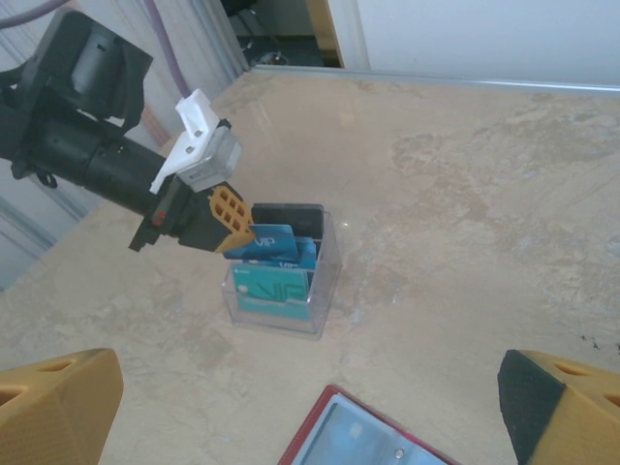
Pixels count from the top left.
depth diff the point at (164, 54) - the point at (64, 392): 69 cm
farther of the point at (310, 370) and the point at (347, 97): the point at (347, 97)
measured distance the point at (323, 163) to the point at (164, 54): 45 cm
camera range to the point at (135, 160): 32 cm
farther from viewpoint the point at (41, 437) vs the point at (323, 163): the point at (323, 163)
